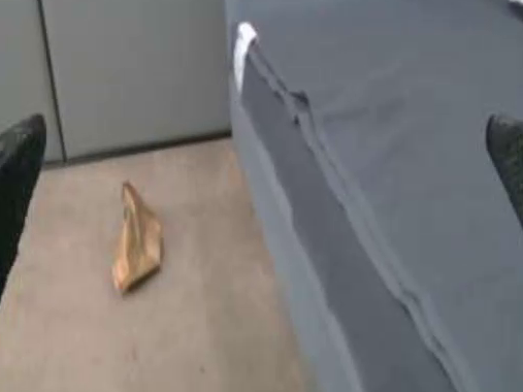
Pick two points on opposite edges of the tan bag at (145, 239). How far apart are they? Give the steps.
Real size ≈ 8.3 cm
Edges: (118, 236), (163, 242)
Size in pixels = √((163 − 118)² + (242 − 236)²) = 45 px
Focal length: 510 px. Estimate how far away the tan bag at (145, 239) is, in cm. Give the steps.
Distance = focal length × real size / size in pixels = 510 × 8.3 / 45 = 94.1 cm
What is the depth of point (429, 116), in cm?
52.6
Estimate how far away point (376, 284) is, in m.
0.386
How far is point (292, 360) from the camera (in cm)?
71.5
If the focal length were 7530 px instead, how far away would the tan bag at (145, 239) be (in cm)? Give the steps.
Distance = focal length × real size / size in pixels = 7530 × 8.3 / 45 = 1388.9 cm
